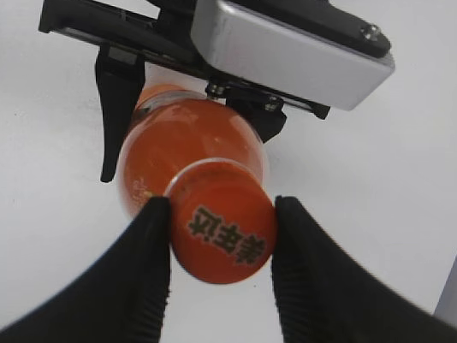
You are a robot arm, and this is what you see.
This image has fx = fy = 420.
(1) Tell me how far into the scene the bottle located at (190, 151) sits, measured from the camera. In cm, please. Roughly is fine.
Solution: Approx. 14 cm.
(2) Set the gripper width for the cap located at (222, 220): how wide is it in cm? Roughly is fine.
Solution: Approx. 3 cm.
